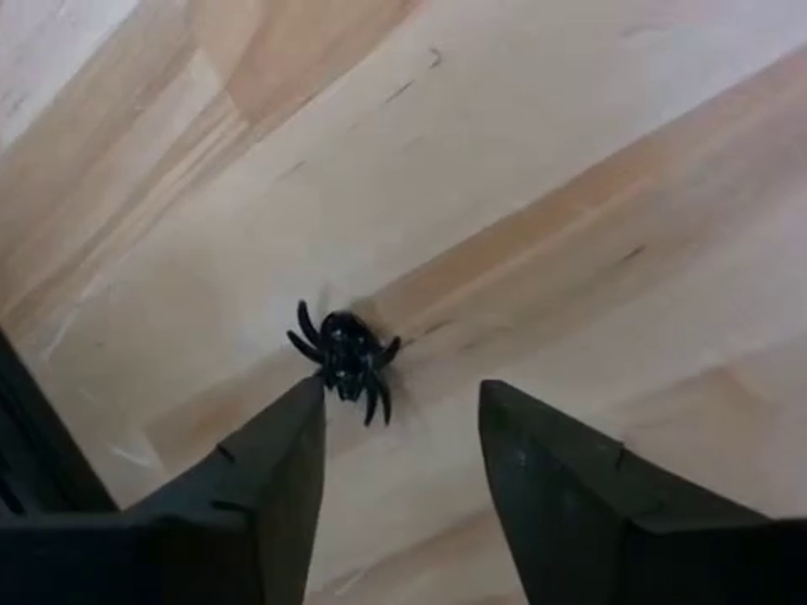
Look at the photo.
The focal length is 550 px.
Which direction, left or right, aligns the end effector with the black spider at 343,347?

left

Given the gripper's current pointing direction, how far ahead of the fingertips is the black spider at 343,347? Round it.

0.02 metres

